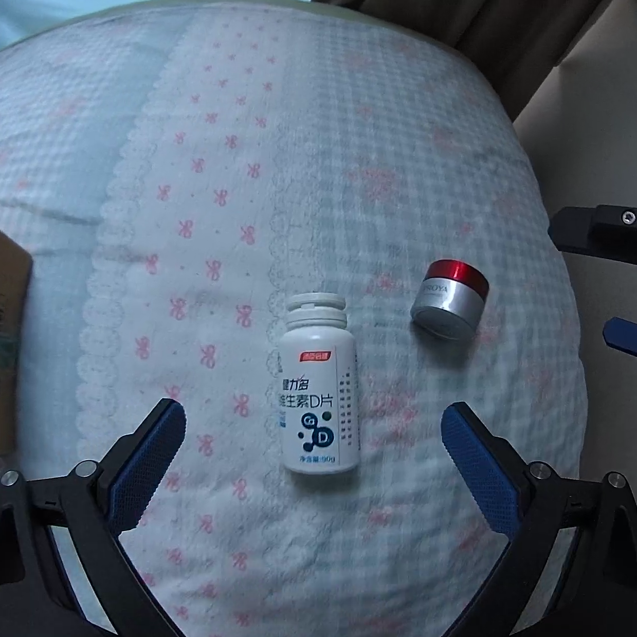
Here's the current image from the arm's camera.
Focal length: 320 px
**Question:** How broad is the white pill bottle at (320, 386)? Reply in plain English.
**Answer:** 4.3 cm

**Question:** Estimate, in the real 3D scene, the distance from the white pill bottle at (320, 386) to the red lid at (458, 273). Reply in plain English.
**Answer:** That's roughly 12.0 cm.

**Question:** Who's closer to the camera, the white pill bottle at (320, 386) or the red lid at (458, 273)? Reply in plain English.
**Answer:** The closer one is the white pill bottle.

